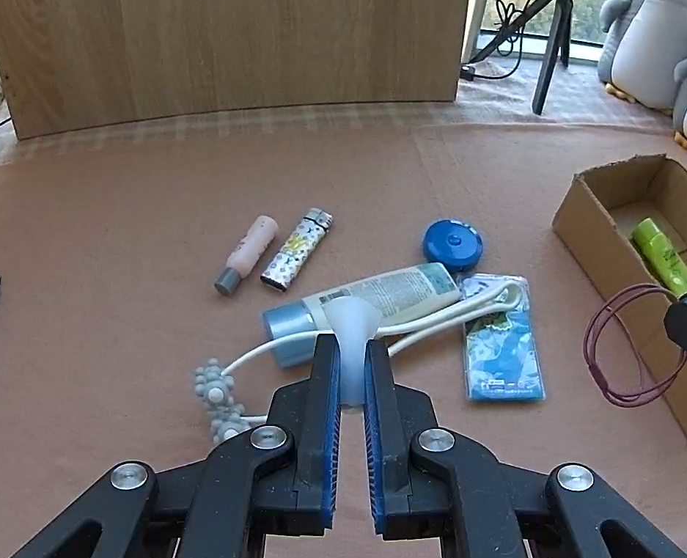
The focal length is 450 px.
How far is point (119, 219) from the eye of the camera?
1.235 ft

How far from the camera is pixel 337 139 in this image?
0.456 meters

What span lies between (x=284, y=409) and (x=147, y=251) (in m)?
0.314

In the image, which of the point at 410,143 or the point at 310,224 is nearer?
the point at 310,224

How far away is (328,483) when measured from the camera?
7.2cm

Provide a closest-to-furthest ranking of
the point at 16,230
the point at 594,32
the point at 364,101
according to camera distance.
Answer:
the point at 16,230 → the point at 364,101 → the point at 594,32

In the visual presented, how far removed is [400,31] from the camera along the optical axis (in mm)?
442

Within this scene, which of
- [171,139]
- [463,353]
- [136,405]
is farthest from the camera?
[171,139]

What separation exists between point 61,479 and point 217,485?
10.64 inches

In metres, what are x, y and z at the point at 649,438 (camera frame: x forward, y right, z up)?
(0.280, 0.238, -0.133)

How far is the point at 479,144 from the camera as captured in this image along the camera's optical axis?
467 mm

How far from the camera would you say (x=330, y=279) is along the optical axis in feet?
1.162

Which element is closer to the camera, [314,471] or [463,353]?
[314,471]

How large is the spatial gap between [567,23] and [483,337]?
477mm

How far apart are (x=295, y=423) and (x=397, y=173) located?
1.225 feet

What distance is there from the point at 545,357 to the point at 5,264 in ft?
1.568

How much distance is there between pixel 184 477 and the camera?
73 mm

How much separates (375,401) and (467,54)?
613 millimetres

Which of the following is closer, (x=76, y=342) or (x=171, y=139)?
(x=76, y=342)

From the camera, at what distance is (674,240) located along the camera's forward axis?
1.286ft

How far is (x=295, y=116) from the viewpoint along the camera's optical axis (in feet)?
1.564

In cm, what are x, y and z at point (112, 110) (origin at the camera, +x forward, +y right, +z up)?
(44.7, -27.0, 18.8)

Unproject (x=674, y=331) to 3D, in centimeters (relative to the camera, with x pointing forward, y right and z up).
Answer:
(15.1, 13.7, -2.6)
